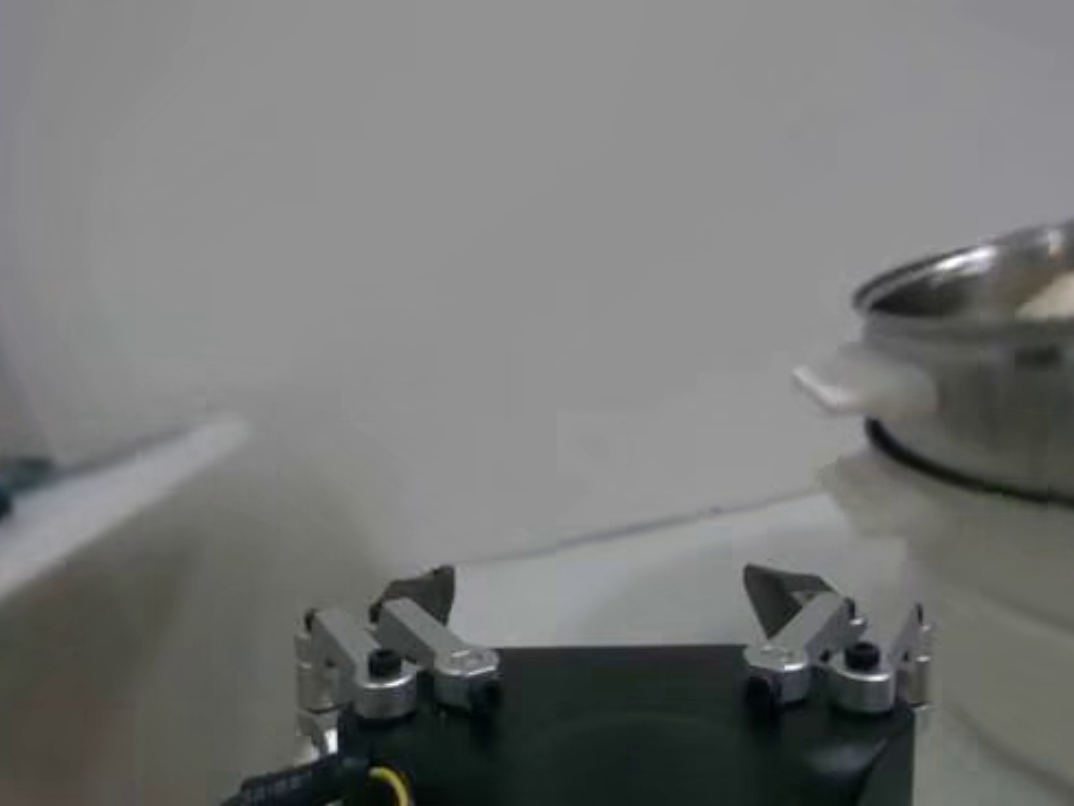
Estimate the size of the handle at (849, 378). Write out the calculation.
True size ≈ 6.8 cm
Edge pixels: (792, 374), (934, 386)
Apparent size = √((934 − 792)² + (386 − 374)²) = 143 px
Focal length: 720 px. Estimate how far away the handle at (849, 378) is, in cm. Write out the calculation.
Depth = focal length × true size ÷ apparent size = 720 × 6.8 ÷ 143 = 34.2 cm
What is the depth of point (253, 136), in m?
0.631
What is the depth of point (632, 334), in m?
0.659
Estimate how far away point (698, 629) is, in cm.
51.4
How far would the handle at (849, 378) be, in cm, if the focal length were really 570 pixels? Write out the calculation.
Depth = focal length × true size ÷ apparent size = 570 × 6.8 ÷ 143 = 27.1 cm
